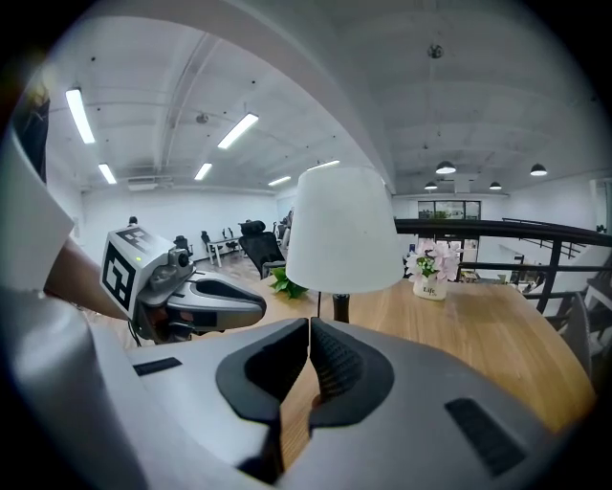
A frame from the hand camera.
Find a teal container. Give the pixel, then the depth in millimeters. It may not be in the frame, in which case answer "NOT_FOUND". NOT_FOUND
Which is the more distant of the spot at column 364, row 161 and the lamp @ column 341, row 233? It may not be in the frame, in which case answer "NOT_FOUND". the spot at column 364, row 161
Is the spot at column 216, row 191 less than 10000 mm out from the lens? yes
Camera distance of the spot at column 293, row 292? about 556 mm
